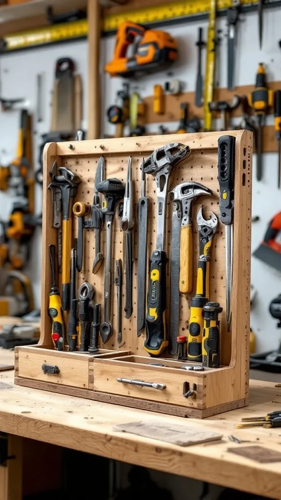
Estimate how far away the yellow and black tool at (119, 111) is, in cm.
370.7
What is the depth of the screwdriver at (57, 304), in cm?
205.7
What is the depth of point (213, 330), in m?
1.72
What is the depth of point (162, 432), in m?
1.44
